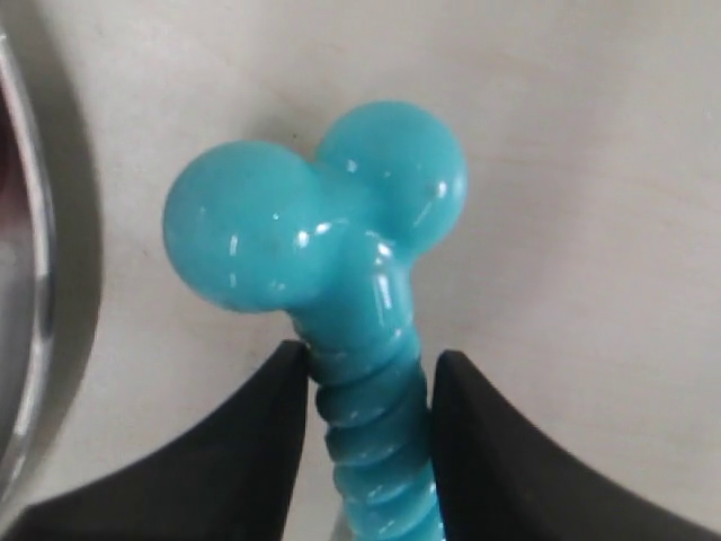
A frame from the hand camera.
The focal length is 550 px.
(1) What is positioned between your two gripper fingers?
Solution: The turquoise bone-shaped toy
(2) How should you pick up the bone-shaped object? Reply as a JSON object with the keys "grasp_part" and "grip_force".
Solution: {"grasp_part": "shaft", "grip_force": "gentle but firm"}
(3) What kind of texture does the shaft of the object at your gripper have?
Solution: Spiral, twisted ridges
(4) Measure how much further back the spot at (586, 187) is relative to the bone seen at (316, 224).
Solution: 0.05 m
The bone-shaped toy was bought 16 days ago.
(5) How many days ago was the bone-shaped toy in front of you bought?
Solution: The bone-shaped toy was bought 16 days ago.
